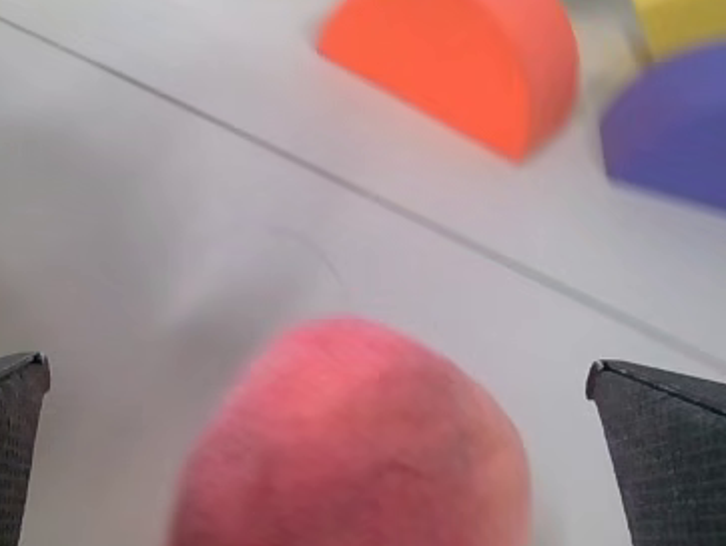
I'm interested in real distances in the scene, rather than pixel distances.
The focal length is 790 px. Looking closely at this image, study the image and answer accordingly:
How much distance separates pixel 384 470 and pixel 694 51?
0.824 feet

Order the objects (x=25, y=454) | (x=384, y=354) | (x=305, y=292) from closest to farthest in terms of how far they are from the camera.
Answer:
(x=25, y=454) < (x=384, y=354) < (x=305, y=292)

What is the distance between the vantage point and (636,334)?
0.24 m

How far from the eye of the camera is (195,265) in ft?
0.71

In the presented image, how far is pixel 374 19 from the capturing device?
0.31 meters

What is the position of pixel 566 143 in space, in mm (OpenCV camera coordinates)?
(77, -49, 325)

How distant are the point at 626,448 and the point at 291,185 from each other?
175 millimetres

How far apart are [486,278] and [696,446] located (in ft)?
0.53

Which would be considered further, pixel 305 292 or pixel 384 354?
pixel 305 292

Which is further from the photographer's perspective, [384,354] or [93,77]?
[93,77]

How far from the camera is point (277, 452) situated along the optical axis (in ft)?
0.38

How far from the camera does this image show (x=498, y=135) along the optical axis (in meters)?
0.30

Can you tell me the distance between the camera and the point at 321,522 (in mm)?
110

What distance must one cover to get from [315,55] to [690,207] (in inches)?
6.07

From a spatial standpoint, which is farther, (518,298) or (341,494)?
(518,298)

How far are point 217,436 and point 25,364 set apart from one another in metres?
0.04

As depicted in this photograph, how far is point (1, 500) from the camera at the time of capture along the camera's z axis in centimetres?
7.8

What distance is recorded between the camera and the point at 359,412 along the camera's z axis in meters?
0.12

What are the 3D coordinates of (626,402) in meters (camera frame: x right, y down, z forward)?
(0.031, 0.016, 0.100)

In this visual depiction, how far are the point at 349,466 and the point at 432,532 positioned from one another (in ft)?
0.05

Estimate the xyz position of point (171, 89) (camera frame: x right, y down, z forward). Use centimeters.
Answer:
(-6.9, -6.6, 28.5)

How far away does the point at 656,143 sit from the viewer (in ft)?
0.99

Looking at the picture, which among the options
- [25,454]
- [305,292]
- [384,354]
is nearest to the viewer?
[25,454]
